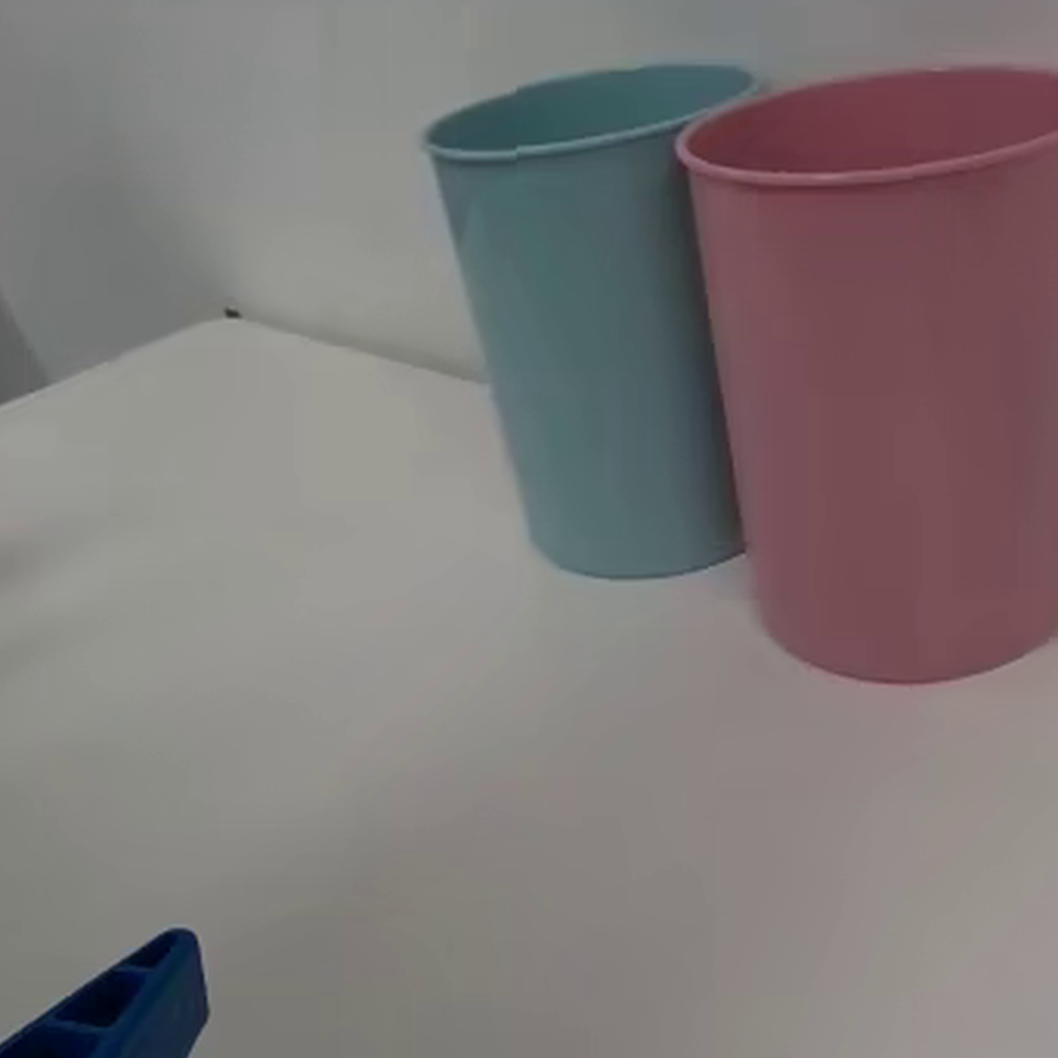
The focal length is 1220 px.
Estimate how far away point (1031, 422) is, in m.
0.47
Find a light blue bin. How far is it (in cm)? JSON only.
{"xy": [573, 239], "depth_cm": 53.4}
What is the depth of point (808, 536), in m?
0.51
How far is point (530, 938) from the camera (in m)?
0.44
